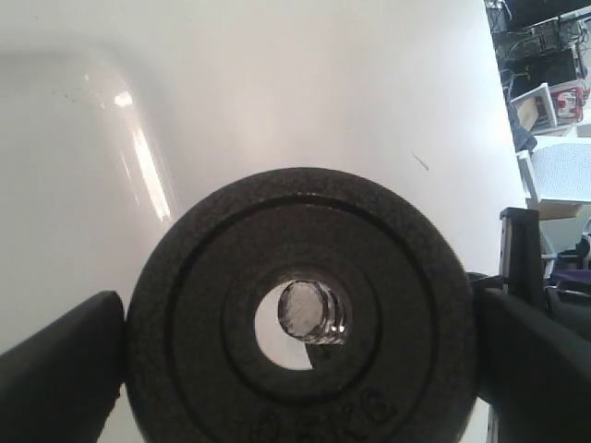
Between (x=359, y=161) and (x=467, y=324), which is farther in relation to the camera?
(x=359, y=161)

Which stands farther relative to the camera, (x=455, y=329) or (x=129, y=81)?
(x=129, y=81)

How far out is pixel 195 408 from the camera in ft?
0.35

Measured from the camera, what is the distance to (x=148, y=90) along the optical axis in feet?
0.75

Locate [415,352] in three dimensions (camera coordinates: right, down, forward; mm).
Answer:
(28, 36, 108)

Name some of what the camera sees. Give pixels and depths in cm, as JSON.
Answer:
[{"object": "black plate", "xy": [301, 217], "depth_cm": 11.7}]

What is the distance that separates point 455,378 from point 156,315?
2.83 inches

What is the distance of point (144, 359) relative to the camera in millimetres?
108

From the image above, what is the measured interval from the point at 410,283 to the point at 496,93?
2.121ft

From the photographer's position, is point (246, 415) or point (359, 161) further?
point (359, 161)

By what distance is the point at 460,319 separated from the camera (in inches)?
4.28

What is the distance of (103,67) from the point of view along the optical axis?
0.21m

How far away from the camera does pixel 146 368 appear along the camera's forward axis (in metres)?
0.11

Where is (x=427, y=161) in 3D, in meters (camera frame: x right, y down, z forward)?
(0.133, -0.040, 0.458)

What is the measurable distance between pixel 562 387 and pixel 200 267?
0.08 meters

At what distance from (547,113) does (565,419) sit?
3.02m

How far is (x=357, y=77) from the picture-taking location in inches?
15.03

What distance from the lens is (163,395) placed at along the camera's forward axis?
4.18 inches
